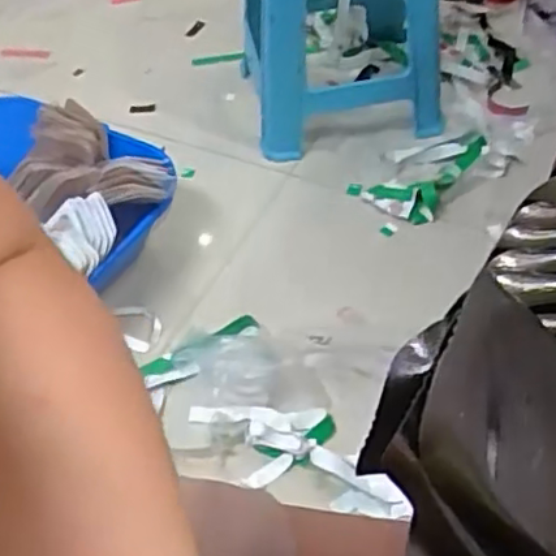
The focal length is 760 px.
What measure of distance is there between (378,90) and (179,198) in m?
0.45

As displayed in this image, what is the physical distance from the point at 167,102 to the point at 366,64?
45.8 cm

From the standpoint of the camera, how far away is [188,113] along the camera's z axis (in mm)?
1672

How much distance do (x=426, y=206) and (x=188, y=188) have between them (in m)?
0.46

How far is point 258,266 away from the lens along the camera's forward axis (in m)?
1.36

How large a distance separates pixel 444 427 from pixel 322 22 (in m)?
1.67

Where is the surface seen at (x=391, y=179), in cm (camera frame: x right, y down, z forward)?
(21.1, -18.5, 143.2)

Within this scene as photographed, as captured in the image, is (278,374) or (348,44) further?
(348,44)

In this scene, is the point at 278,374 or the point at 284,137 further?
the point at 284,137

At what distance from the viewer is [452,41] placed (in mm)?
1696

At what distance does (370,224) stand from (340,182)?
4.60 inches

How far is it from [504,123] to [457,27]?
37.3cm

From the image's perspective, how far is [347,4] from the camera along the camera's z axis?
67.06 inches

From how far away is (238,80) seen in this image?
167.9cm

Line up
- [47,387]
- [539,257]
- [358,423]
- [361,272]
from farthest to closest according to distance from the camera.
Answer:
1. [361,272]
2. [358,423]
3. [539,257]
4. [47,387]

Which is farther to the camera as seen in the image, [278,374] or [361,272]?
[361,272]

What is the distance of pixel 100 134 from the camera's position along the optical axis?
124.5 centimetres

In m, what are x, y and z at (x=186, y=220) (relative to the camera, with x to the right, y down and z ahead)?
(-0.178, -0.112, 1.483)

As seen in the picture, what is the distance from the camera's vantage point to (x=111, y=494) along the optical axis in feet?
0.69

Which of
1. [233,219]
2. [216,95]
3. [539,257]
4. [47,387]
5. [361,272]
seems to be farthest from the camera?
[216,95]

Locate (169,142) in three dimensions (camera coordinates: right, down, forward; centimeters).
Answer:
(-22.7, -28.4, 158.4)

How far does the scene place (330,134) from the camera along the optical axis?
1532 millimetres

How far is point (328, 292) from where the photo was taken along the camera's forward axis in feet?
4.27
